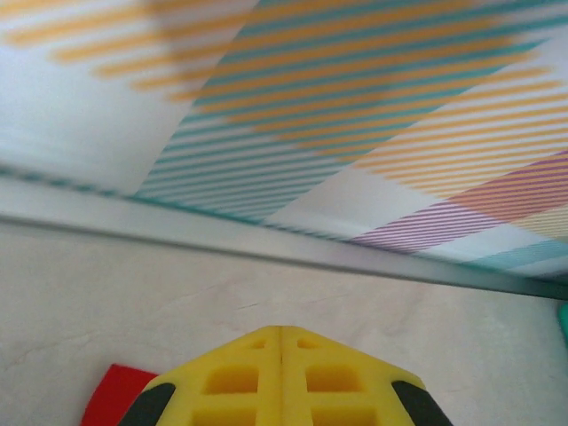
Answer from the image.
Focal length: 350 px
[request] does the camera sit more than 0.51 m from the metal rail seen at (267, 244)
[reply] no
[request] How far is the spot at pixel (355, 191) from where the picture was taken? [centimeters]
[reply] 21.3 cm
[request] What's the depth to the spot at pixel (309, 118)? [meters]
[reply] 0.147 m
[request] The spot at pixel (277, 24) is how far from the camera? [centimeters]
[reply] 10.5 cm
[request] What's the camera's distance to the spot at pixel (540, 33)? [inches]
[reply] 4.4 in
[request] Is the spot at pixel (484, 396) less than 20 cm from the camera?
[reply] no
